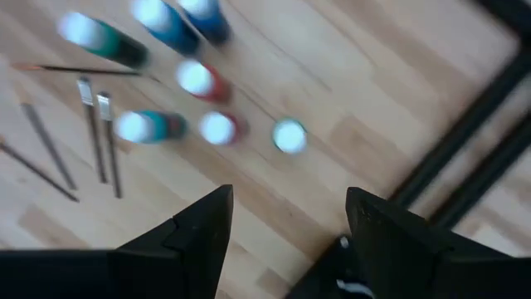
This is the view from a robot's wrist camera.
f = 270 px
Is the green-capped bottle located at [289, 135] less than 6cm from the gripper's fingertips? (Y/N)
N.
